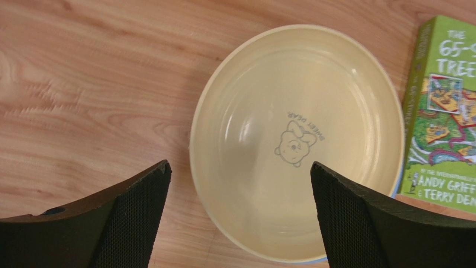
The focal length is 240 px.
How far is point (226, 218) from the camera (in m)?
0.200
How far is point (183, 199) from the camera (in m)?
0.234
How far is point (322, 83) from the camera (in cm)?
23.0
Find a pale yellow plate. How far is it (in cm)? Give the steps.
Position in the image: (251, 112)
Edge pixels: (212, 221), (376, 59)
Span in pixels = √((376 − 212)² + (221 − 59)²) = 231 px
True span ≈ 19.8 cm
Depth = focal length × true span ÷ span in pixels = 240 × 19.8 ÷ 231 = 20.6 cm
